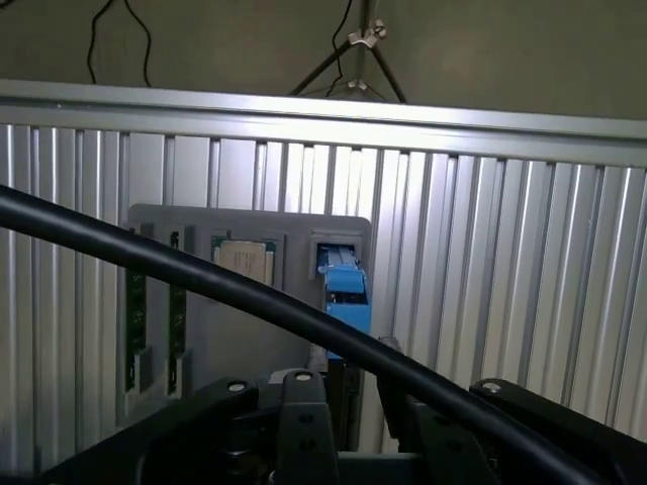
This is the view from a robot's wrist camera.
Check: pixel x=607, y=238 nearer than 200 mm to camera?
no
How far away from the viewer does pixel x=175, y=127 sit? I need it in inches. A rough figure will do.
13
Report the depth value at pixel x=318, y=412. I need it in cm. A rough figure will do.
9
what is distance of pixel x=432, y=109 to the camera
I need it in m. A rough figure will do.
0.32
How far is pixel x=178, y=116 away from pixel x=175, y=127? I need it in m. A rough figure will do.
0.01
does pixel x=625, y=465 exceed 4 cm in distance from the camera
yes
